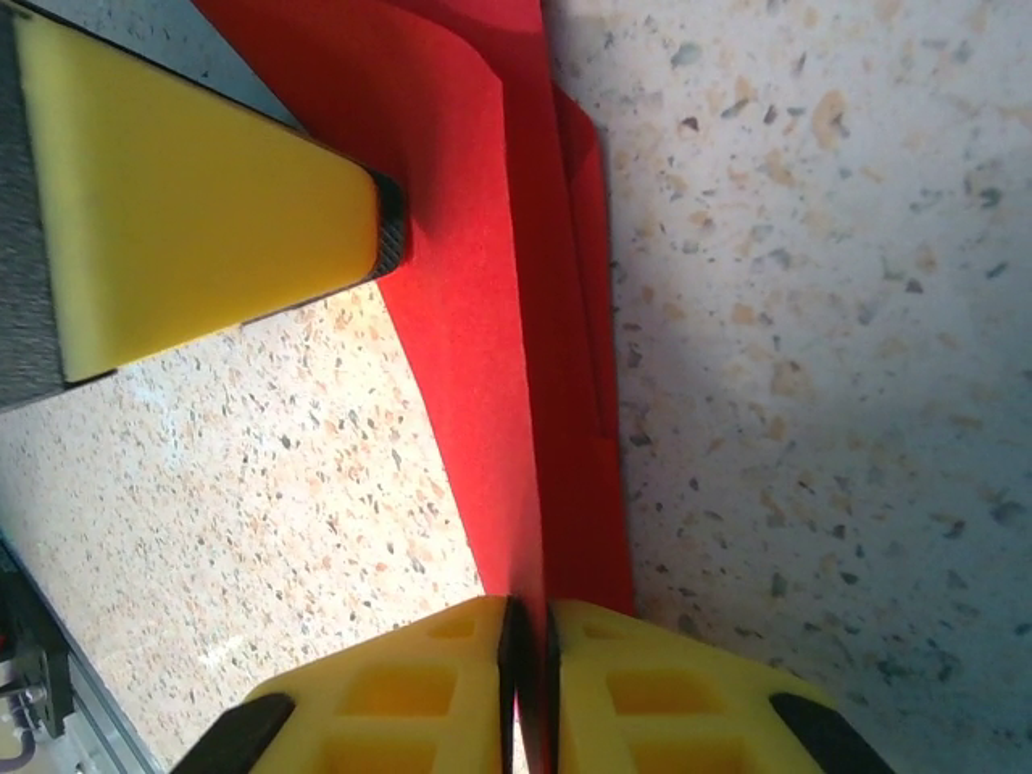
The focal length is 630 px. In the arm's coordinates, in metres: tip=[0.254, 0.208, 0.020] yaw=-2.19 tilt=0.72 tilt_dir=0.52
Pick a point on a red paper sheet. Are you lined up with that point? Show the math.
Red paper sheet: at (431, 89)
Going straight down, the gripper lands at: (527, 627)
Offset right in the picture ≈ -0.021 m
Offset up in the picture ≈ 0.080 m
Picture right, in the arm's axes = (cos(yaw), sin(yaw)) = (cos(-2.19), sin(-2.19)) = (-0.580, -0.814)
Picture up, in the arm's axes = (-sin(yaw), cos(yaw)) = (0.814, -0.580)
Move = offset right * picture right + offset up * picture up = -0.021 * (-0.580, -0.814) + 0.080 * (0.814, -0.580) = (0.077, -0.029) m
Target = tip + move = (0.254, 0.208) + (0.077, -0.029) = (0.331, 0.179) m
Length of the move = sqrt(0.077^2 + (-0.029)^2) = 0.082 m
Lined up (within 0.02 m)? 0.082 >= 0.02, so no
